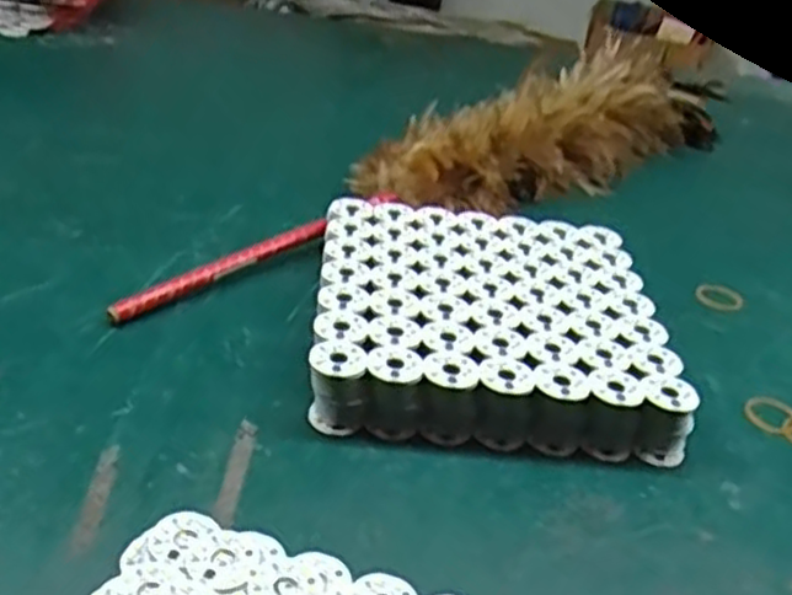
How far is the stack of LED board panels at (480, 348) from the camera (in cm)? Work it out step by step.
Edge pixels: (306, 360), (700, 397)
Actual size ≈ 25.6 cm
Size in the image = √((700 - 306)² + (397 - 360)²) = 396 px
Focal length ≈ 840 px
Distance from the camera = focal length × actual size / size in the image = 840 × 25.6 / 396 = 54.3 cm
